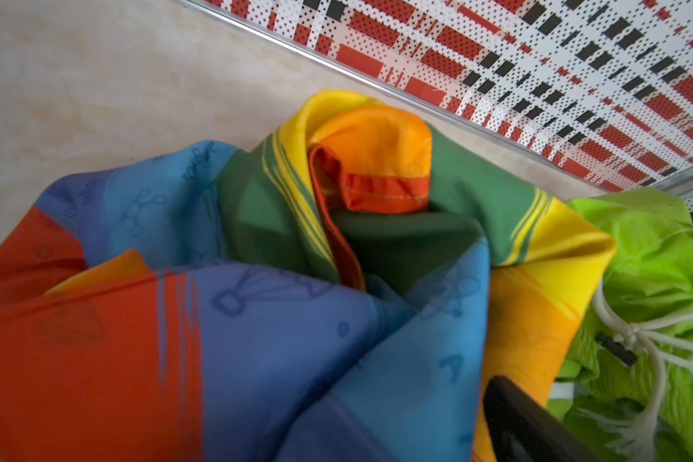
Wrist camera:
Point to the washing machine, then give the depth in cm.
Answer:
This photo doesn't show any washing machine.
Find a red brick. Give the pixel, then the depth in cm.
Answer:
I don't see the red brick anywhere in the frame.
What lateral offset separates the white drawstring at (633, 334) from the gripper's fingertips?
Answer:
20.2 centimeters to the right to line up with the white drawstring at (633, 334).
